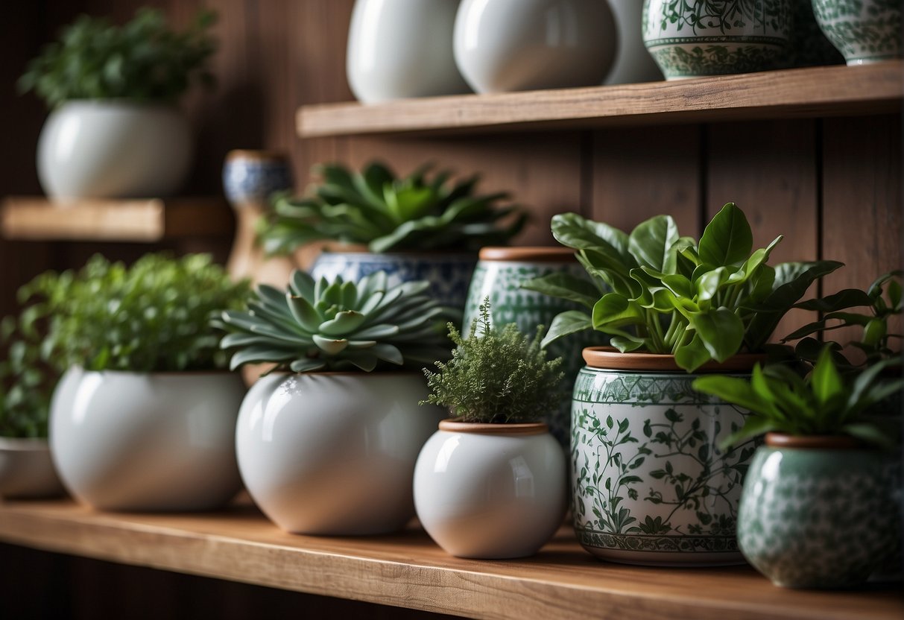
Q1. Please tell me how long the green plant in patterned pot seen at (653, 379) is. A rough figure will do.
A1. 0.3 m

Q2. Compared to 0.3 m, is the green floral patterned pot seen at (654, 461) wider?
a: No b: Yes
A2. a

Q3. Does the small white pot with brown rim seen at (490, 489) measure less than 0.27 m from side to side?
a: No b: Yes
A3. b

